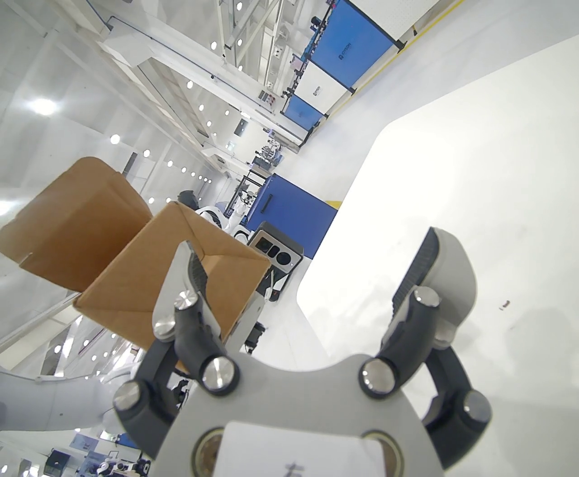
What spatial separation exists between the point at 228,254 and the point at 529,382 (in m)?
0.268

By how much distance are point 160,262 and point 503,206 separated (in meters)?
0.366

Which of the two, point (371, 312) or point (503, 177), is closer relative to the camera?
point (503, 177)

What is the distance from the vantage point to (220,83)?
417.8 centimetres

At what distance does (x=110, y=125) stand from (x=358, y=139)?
4.748 metres

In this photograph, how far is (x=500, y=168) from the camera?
28.8 centimetres

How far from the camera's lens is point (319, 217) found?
5.096 feet

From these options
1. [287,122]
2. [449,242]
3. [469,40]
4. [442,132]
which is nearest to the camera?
[449,242]

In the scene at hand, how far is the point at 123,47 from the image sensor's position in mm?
2901

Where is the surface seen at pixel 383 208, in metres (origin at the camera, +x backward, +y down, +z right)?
(-0.478, -0.045, 0.189)

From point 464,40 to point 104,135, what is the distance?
564.3 centimetres

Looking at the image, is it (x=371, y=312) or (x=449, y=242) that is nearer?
(x=449, y=242)

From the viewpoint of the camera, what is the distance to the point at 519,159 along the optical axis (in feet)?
0.883

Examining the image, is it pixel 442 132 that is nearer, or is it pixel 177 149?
pixel 442 132

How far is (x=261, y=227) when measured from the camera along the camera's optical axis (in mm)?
263

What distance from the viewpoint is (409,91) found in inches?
87.12

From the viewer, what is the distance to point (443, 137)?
1.377 ft

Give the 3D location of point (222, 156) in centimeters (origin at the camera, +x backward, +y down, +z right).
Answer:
(-582.8, -193.6, -197.5)

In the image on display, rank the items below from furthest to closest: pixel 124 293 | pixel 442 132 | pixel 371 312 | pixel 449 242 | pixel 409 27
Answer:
pixel 409 27 → pixel 442 132 → pixel 371 312 → pixel 124 293 → pixel 449 242

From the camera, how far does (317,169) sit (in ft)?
12.271

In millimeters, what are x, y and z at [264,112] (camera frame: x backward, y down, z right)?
(-4782, -2575, -696)

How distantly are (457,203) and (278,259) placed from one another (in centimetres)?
27.4
